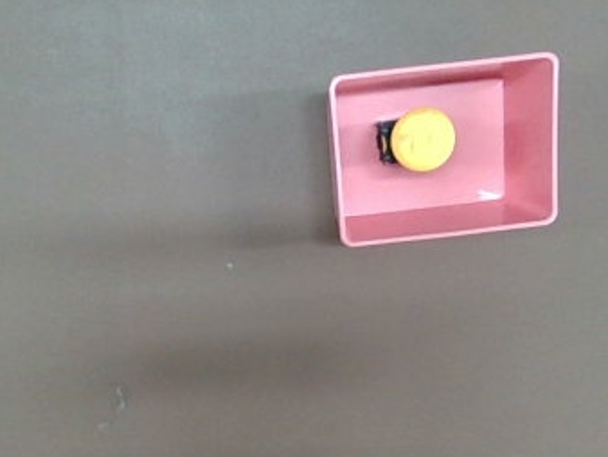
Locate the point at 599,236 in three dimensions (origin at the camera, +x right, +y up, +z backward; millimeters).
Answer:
(226, -8, -557)

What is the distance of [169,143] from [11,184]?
4.73 inches

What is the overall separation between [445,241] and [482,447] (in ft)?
0.581

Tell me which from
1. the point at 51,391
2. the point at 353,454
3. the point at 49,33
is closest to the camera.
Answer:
the point at 49,33

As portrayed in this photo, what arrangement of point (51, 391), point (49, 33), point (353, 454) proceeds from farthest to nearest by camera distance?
point (353, 454) → point (51, 391) → point (49, 33)

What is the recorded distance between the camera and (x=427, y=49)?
1.711 ft

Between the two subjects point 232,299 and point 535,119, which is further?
point 232,299

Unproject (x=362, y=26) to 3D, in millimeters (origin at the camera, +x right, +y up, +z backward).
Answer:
(40, 141, -514)

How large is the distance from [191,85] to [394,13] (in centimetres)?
15.1

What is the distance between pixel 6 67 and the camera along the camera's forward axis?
0.489 metres

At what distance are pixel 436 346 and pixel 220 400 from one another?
177 mm

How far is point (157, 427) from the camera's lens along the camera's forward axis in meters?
0.539

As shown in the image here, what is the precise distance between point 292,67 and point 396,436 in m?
0.300

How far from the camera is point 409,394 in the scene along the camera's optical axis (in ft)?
1.834

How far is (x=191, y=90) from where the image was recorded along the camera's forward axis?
50.6cm

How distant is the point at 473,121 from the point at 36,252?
0.337 m

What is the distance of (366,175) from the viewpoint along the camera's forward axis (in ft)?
1.735

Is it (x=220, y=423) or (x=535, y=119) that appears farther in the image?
(x=220, y=423)

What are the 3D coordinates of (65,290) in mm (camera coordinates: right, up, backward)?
(-181, -47, -515)

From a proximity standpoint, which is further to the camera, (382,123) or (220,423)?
(220,423)

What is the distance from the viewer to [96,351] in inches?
20.65

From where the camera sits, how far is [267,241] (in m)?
0.528

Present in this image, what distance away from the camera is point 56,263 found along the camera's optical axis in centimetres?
51.2
